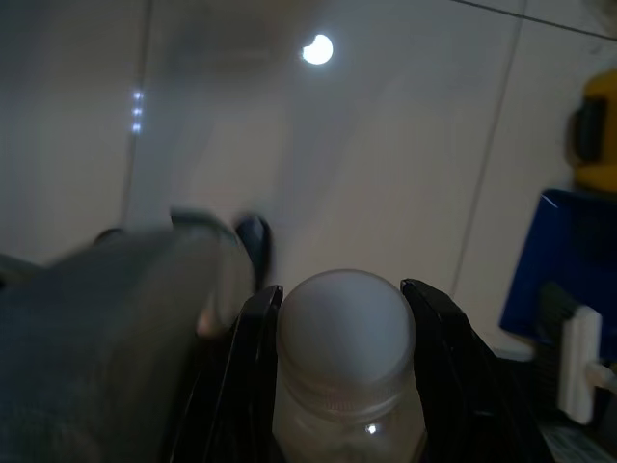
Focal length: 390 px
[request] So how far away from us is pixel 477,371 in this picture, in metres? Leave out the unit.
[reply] 0.072
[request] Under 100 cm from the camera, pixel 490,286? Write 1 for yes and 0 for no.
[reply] 1
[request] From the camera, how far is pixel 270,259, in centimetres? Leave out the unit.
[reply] 61.0
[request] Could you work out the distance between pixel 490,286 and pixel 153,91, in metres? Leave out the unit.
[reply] 0.616
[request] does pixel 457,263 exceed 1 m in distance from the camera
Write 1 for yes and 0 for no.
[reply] 0
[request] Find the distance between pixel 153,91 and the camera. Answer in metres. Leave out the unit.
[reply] 0.571
